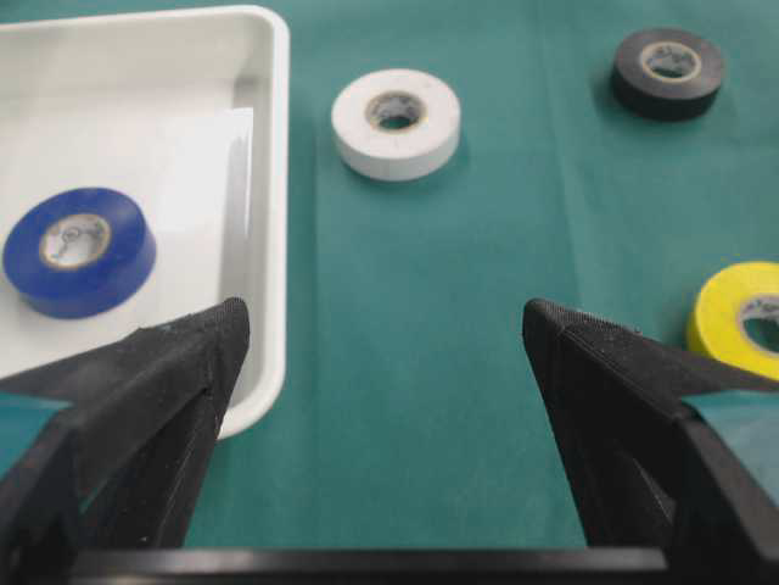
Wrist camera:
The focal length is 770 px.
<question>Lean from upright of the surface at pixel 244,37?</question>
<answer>roughly 16°</answer>
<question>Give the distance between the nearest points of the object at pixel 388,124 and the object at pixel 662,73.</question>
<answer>roughly 9.9cm</answer>
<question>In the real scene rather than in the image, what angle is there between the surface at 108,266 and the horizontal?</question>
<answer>roughly 3°</answer>
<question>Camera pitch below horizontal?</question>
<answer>roughly 56°</answer>
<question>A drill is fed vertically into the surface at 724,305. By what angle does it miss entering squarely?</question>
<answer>roughly 2°</answer>
